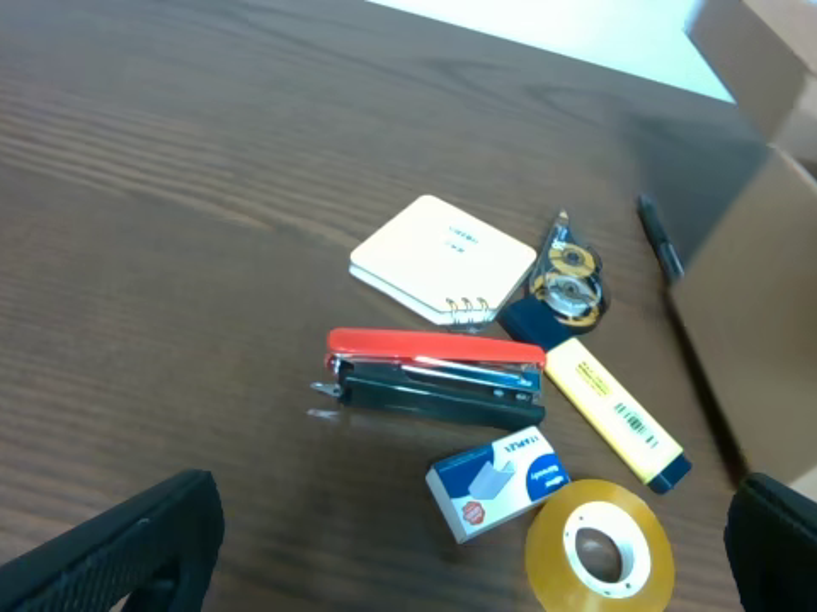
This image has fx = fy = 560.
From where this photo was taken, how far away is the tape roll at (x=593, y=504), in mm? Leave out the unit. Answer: 221
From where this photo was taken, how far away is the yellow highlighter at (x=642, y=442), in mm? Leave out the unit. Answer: 251
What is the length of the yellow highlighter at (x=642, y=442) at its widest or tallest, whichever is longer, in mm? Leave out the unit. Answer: 115
